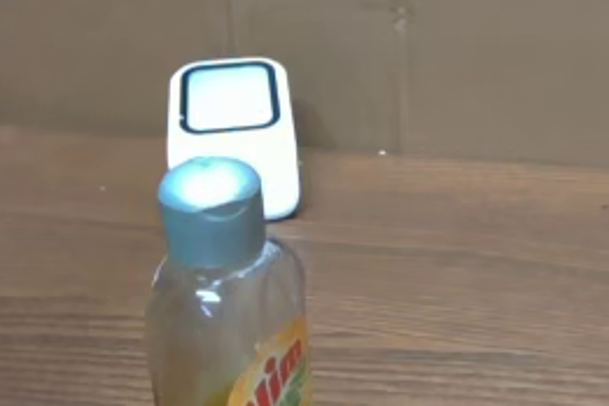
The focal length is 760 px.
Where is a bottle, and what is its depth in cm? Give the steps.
Pixel: (229, 334)
Edge pixels: (156, 390), (309, 373)
Size in pixels = √((309 − 156)² + (390 − 373)²) = 154 px
Actual size ≈ 5.0 cm
Distance = focal length × actual size ÷ size in pixels = 760 × 5.0 ÷ 154 = 24.7 cm
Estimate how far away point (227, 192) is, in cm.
22.6
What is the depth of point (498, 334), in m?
0.420
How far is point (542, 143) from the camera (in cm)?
62.1
